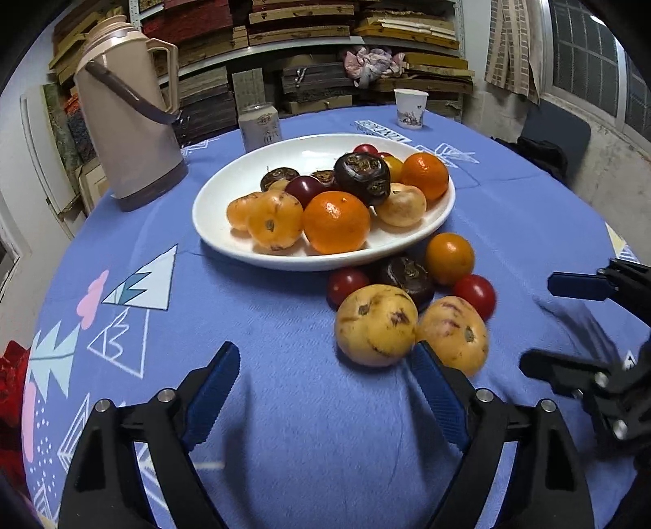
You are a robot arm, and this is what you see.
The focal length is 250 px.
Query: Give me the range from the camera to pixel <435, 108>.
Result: 46.7 inches from the camera.
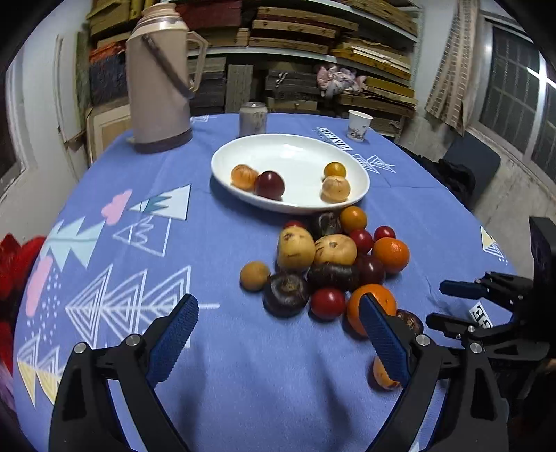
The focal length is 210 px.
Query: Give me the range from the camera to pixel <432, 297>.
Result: 8.1 inches from the camera.
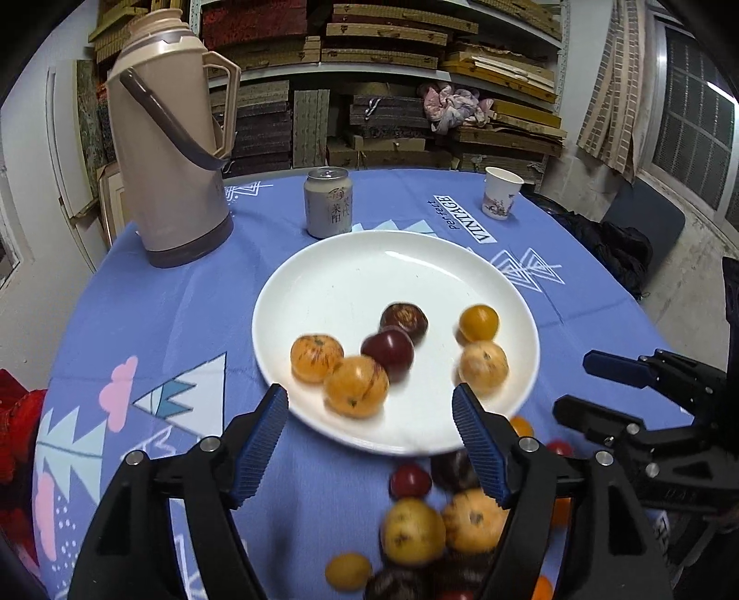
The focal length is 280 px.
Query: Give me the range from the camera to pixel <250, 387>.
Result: 8.6 inches from the camera.
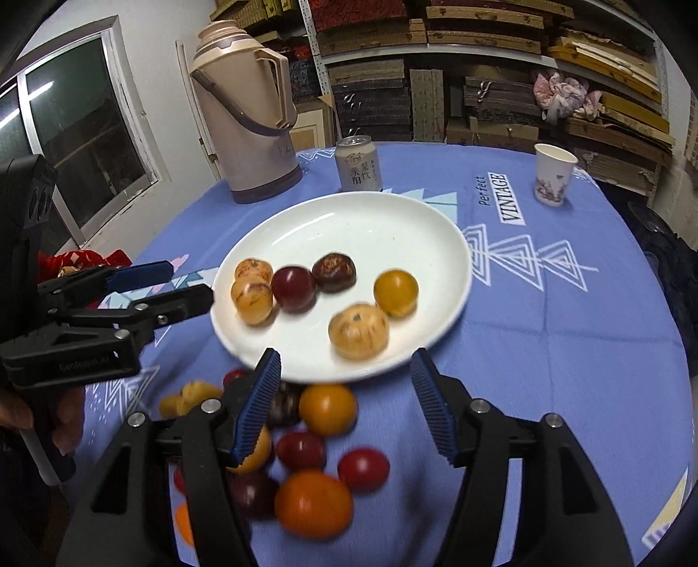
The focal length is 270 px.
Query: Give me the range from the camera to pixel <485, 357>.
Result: 7.4 inches from the camera.
